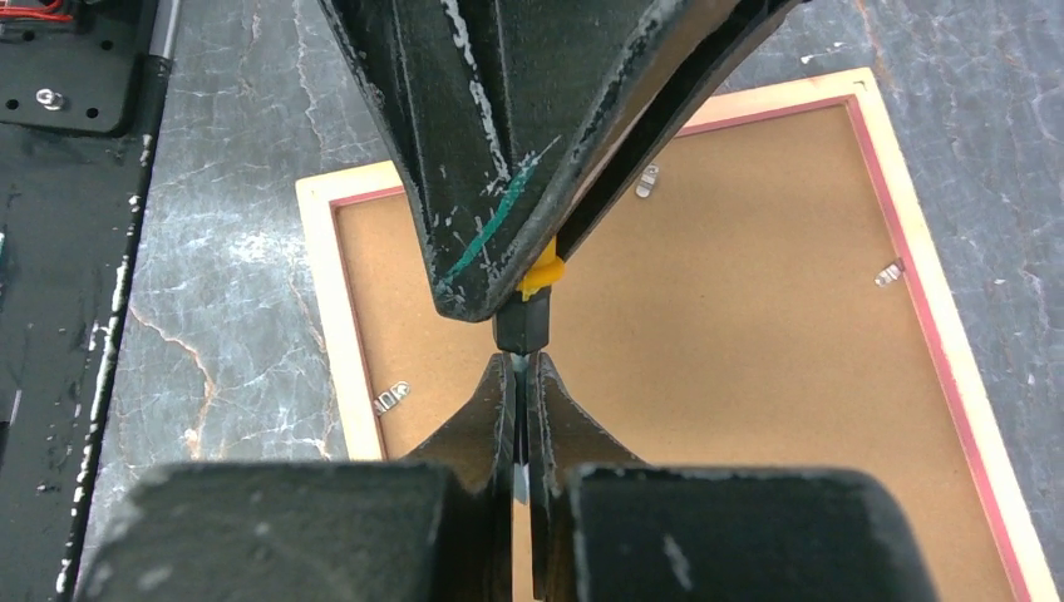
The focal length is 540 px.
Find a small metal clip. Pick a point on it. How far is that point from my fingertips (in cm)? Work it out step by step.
Where the fingertips would meet: at (523, 364), depth ≈ 15.0 cm
Small metal clip: at (393, 395), depth ≈ 28.0 cm
Ahead = object depth - fingertip depth = 28.0 - 15.0 = 13.0 cm
Right of the fingertips ≈ -6.9 cm
Down from the fingertips ≈ 3.1 cm
Distance = sqrt(ahead^2 + right^2 + down^2) = sqrt(13.0^2 + (-6.9)^2 + 3.1^2) = 15.0 cm
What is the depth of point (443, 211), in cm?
9.8
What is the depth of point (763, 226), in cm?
30.9
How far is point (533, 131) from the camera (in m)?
0.083
